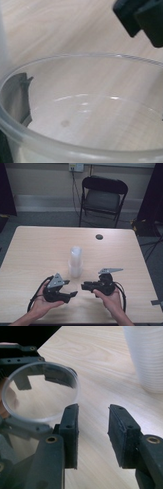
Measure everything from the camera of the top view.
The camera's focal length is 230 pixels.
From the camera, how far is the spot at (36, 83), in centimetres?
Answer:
12.2 centimetres
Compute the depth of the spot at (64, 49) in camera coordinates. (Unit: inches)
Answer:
9.4 inches
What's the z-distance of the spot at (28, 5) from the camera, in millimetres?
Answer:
279 millimetres
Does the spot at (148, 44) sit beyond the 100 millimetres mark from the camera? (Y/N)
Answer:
Y
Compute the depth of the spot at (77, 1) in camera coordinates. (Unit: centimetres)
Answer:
29.7 centimetres
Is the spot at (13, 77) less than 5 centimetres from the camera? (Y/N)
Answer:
N
